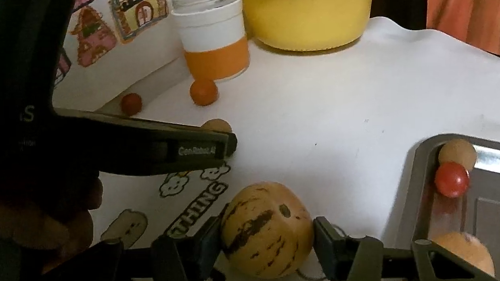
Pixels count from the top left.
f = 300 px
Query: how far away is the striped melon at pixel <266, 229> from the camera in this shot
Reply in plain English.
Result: Somewhere near 4.6 inches.
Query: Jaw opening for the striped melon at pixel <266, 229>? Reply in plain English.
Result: My estimate is 1.5 inches.
